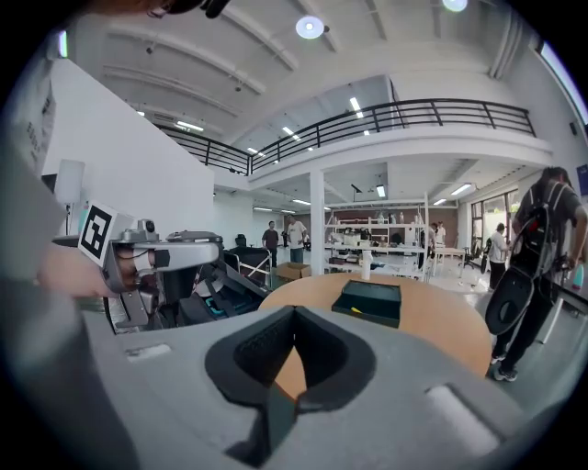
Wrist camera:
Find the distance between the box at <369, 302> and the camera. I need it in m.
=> I'd estimate 0.461 m.
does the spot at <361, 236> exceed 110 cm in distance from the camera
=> Yes
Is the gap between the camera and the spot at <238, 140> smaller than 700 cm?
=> Yes
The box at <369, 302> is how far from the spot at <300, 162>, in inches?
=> Straight line: 114.6 in.
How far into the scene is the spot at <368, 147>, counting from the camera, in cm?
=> The depth is 200.7 cm.
